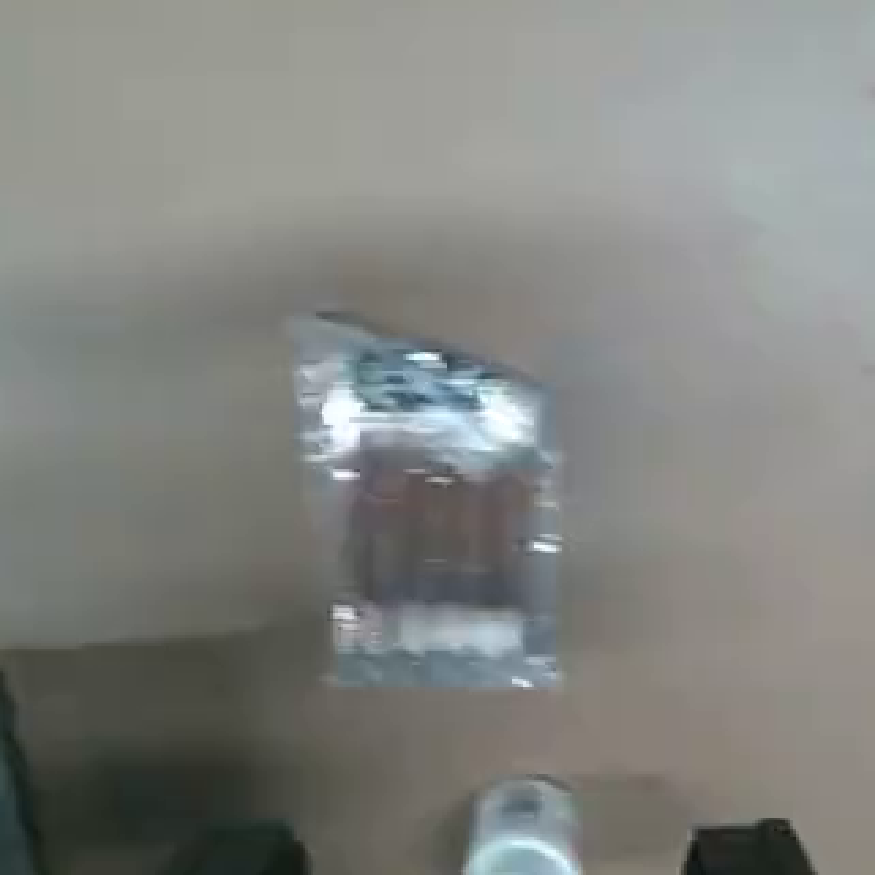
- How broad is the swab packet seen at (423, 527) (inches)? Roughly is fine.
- Approx. 3 in
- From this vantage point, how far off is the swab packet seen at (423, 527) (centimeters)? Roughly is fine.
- Approx. 33 cm
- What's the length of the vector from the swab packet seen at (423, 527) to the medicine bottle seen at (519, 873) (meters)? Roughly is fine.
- Approx. 0.11 m
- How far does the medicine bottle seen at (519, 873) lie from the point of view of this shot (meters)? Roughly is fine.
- Approx. 0.30 m
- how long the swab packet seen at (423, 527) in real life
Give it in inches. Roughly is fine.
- Approx. 4 in
